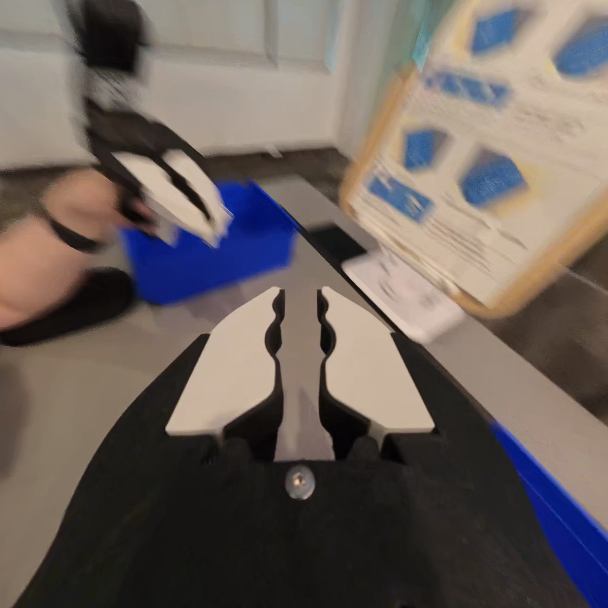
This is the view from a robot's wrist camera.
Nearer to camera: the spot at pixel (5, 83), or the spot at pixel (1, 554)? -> spot at pixel (1, 554)
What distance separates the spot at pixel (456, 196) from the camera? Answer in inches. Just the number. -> 14.0
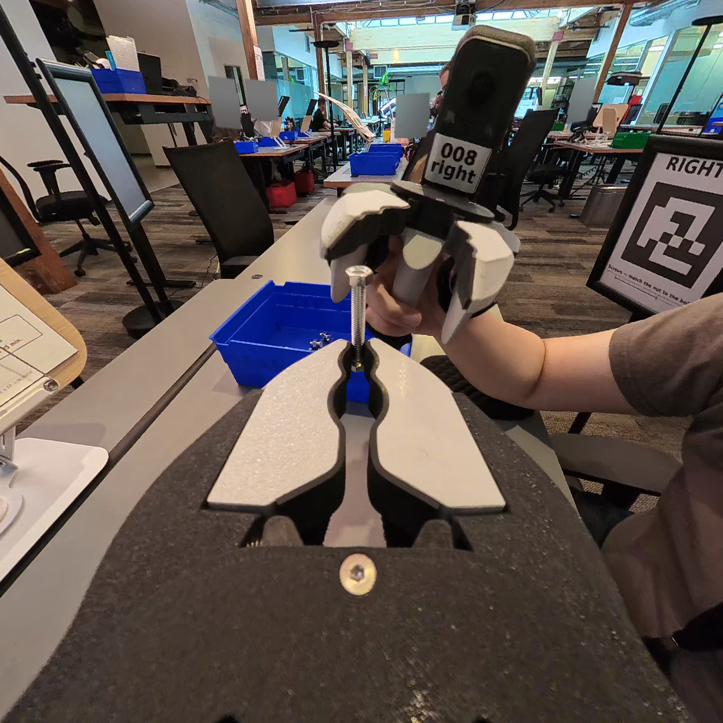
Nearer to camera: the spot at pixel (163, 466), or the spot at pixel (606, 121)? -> spot at pixel (163, 466)
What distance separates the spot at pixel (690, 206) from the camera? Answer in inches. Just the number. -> 21.1
